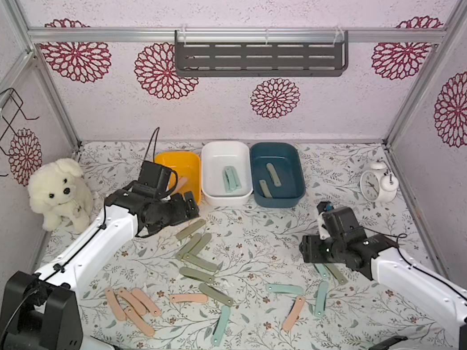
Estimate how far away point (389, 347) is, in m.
0.653
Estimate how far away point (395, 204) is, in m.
1.069
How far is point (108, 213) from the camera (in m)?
0.573
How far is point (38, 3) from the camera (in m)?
0.887
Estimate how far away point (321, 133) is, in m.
1.272
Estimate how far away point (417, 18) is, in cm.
93.2
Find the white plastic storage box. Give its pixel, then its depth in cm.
(227, 166), 115.5 cm
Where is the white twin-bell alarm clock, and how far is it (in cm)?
(378, 187), 98.5 cm
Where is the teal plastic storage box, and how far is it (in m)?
(287, 160), 1.156 m
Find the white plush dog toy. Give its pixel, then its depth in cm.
(58, 191), 88.1 cm
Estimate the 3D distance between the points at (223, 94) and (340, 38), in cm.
39.4
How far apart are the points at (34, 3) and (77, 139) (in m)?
0.495
